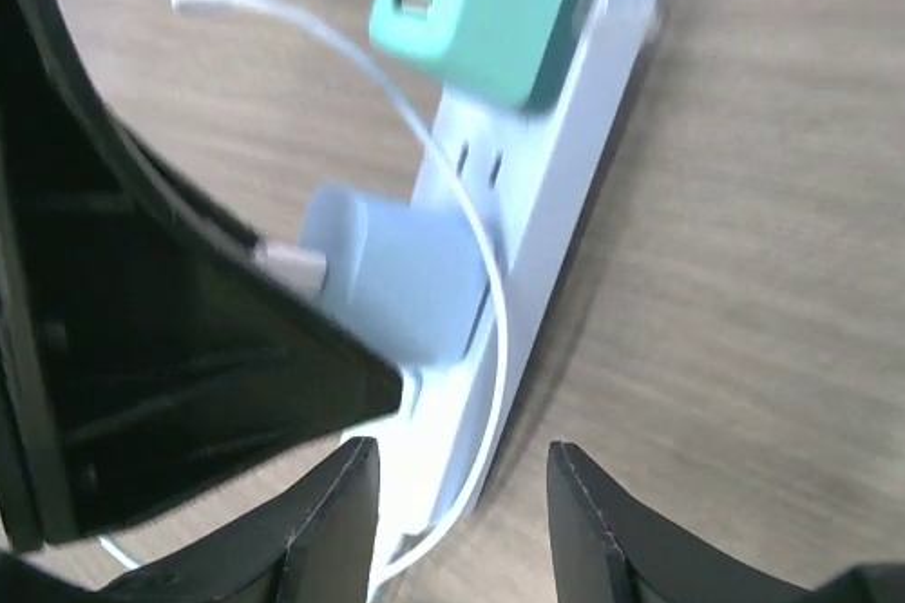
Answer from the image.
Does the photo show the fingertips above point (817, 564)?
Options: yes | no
yes

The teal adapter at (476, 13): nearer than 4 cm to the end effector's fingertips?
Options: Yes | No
No

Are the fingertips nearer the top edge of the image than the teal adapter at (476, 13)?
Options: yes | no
no

